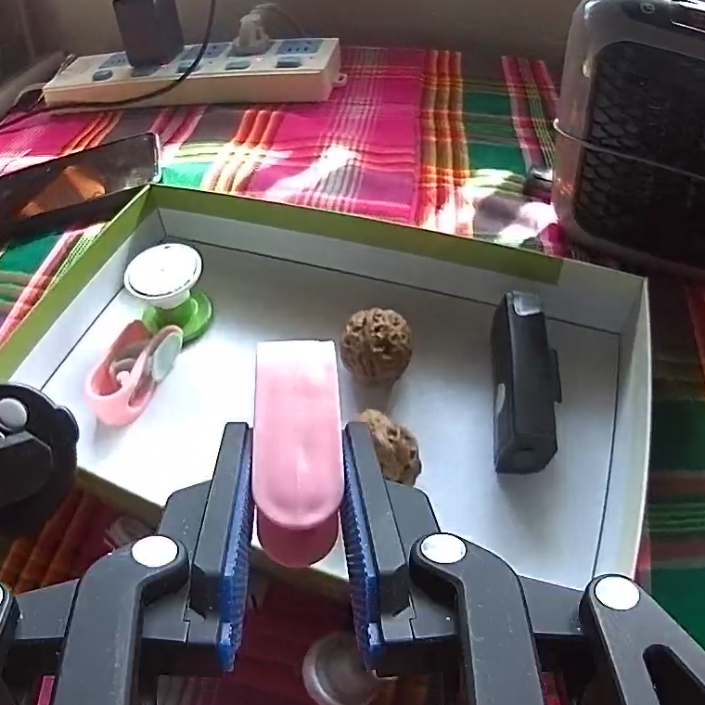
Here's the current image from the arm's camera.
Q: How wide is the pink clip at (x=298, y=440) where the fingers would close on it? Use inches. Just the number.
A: 0.7
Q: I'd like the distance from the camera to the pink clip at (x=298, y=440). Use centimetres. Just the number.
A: 10.9
